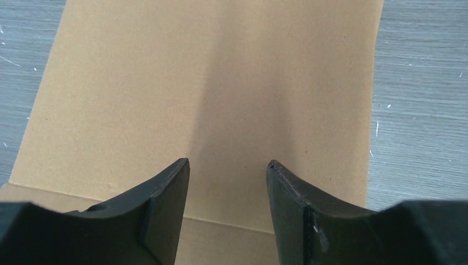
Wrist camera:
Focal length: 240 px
(1) The box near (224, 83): still ahead of the fingertips after they advance 3.1 inches in the direction they face?
Solution: Nope
